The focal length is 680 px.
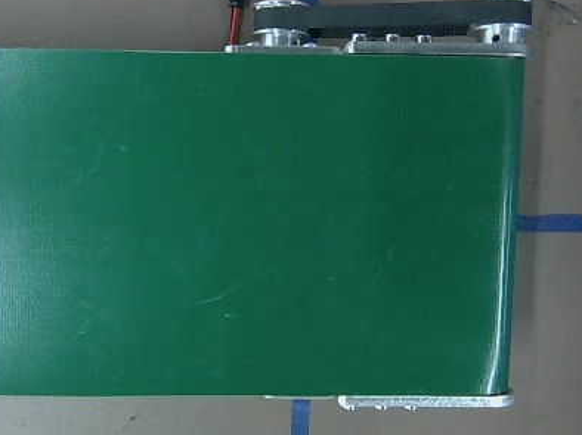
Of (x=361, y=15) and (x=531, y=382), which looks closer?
(x=361, y=15)

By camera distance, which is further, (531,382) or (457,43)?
(531,382)

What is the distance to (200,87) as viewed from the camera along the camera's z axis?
0.289 meters

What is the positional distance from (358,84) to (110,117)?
106 millimetres

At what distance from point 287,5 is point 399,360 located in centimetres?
16.7

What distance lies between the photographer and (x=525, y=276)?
14.67 inches

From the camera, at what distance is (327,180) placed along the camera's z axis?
0.297 metres

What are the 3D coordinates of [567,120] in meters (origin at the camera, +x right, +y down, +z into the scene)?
(0.147, -0.052, 0.367)

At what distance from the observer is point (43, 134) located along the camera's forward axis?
0.941 ft

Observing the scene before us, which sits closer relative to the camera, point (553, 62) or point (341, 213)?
point (341, 213)

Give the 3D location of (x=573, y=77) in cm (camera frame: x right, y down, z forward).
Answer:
(14.9, -7.4, 36.6)

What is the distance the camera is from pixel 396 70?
0.294m

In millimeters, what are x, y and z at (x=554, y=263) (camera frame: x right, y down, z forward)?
(143, 25, 373)

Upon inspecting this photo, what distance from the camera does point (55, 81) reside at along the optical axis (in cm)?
28.5

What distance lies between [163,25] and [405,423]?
24.9 cm

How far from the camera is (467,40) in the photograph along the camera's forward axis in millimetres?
306

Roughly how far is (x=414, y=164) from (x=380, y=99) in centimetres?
3.2

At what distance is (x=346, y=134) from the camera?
29.5 cm

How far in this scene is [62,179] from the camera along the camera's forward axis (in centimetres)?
28.9

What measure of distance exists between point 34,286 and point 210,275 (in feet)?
0.248

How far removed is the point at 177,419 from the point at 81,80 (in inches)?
7.37
